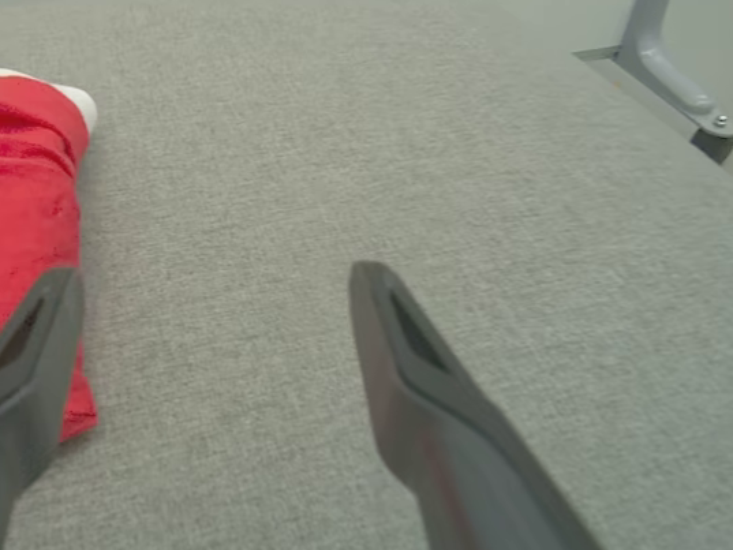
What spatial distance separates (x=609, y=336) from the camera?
0.759 feet

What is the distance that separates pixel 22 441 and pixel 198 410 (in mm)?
113

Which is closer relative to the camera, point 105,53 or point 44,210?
point 44,210

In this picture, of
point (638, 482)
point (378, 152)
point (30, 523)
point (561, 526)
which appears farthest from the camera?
point (378, 152)

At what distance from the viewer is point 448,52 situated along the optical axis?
34.6cm

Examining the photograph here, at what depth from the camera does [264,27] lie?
34.6 centimetres

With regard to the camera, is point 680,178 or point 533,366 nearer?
point 533,366

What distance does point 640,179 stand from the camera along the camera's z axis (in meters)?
0.290

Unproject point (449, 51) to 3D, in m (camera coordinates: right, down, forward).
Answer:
(0.041, -0.112, 0.348)

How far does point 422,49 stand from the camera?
1.132 feet

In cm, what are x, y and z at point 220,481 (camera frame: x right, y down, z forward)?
(-3.8, 5.4, 17.6)

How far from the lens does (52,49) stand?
1.020 ft

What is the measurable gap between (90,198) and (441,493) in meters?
0.197

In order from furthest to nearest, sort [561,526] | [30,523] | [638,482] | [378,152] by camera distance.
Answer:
[378,152]
[638,482]
[30,523]
[561,526]

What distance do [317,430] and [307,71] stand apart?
18.9 centimetres

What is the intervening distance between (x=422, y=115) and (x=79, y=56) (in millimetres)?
169

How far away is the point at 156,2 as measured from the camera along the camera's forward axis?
0.359m

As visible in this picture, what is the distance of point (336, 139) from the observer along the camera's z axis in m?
0.281

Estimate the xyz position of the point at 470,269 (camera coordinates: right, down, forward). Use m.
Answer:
(0.033, -0.002, 0.241)

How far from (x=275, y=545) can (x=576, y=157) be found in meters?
0.199

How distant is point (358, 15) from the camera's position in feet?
1.199

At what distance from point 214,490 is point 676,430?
12.8 cm

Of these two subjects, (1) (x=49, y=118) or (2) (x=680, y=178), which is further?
(2) (x=680, y=178)
